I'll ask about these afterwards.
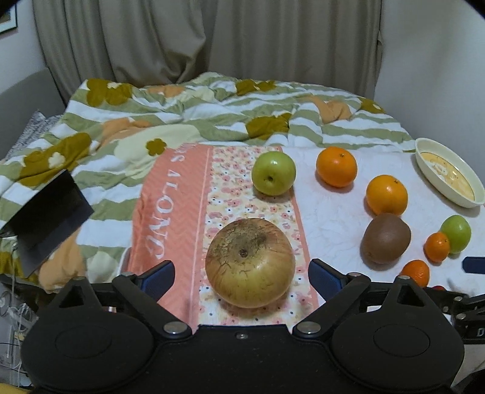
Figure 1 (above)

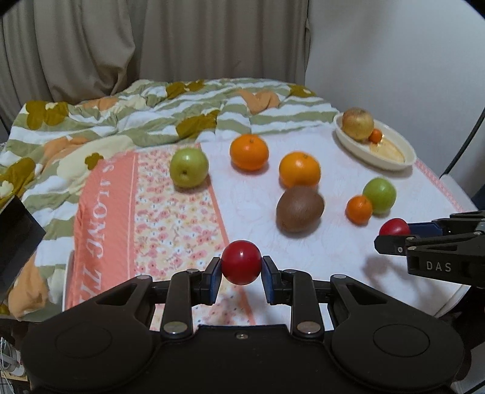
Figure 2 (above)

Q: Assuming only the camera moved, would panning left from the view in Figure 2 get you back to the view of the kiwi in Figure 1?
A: yes
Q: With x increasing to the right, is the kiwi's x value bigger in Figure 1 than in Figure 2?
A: yes
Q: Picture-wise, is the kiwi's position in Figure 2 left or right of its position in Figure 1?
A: left
